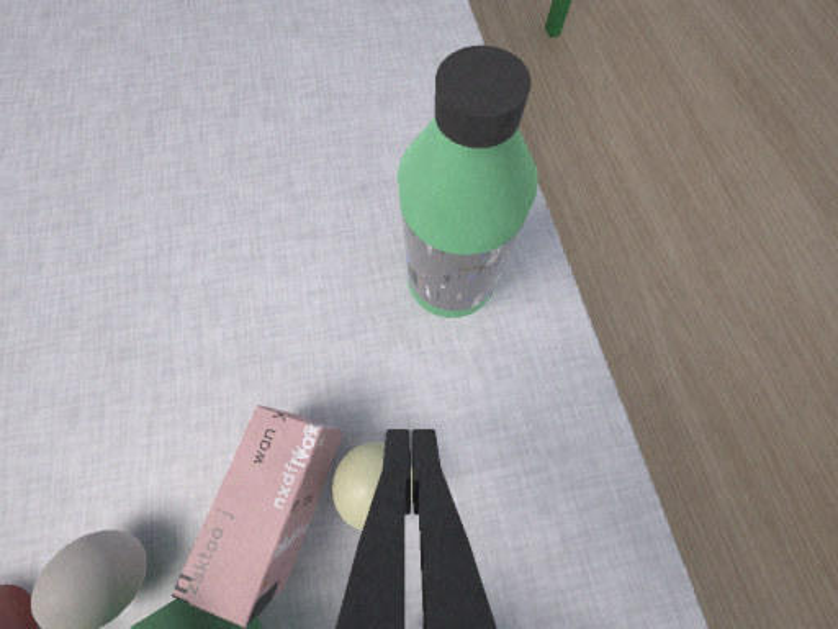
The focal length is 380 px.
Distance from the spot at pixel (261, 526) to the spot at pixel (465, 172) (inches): 7
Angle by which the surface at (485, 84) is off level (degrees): 0
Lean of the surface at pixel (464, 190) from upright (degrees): 30
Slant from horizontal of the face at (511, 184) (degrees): 60
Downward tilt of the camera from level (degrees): 71
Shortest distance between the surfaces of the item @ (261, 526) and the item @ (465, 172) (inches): 4
